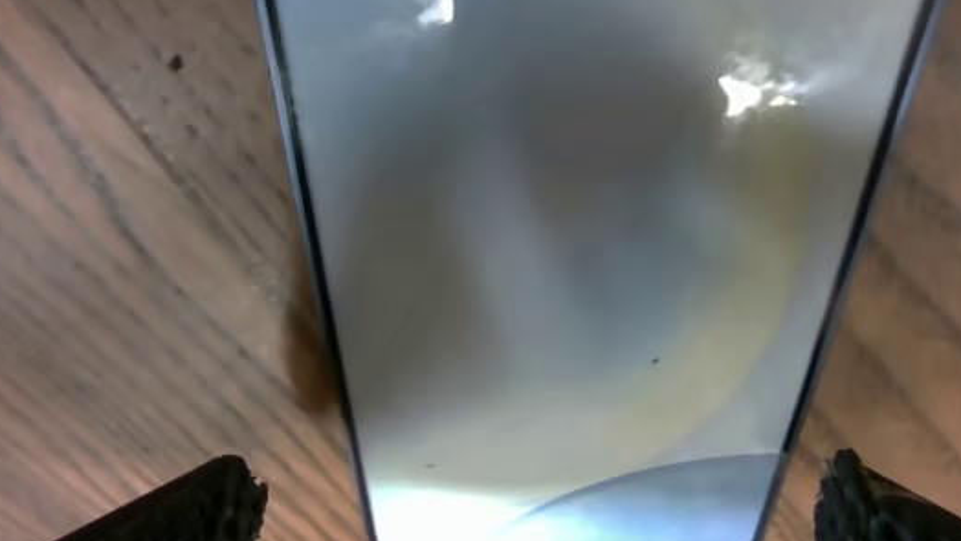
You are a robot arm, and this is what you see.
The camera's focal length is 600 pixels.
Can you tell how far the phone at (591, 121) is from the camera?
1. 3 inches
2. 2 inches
1
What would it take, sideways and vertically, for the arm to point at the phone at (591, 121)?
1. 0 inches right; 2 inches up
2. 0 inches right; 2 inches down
1
